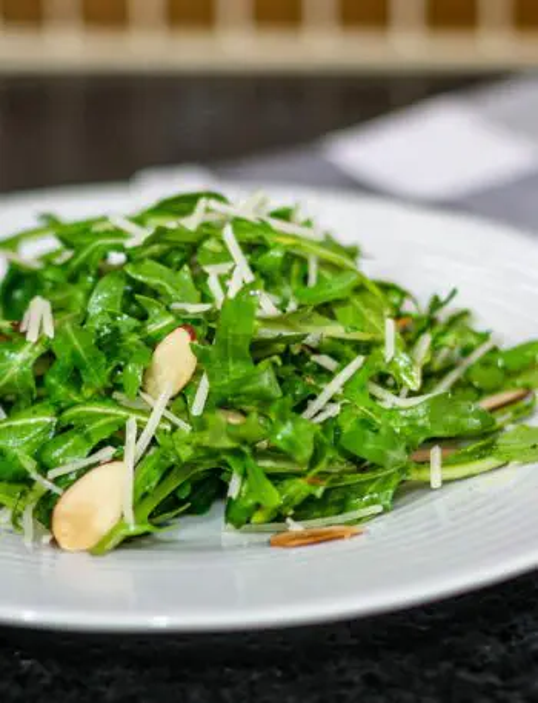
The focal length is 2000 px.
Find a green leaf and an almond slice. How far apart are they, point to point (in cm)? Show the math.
Green leaf: at (163, 280), depth ≈ 46.2 cm
Almond slice: at (314, 536), depth ≈ 41.6 cm
Difference in the image plane ≈ 6.4 cm
Depth difference = 46.2 − 41.6 = 4.6 cm
Straight-line distance = √(difference in the image plane² + depth difference²) = √(6.4² + 4.6²) = 7.9 cm
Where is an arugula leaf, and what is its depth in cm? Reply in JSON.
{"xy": [82, 354], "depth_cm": 44.6}
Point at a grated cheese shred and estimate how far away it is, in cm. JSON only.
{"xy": [129, 469], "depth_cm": 42.5}
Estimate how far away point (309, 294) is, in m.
0.46
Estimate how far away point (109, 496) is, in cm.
42.4
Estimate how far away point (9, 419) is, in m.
0.45
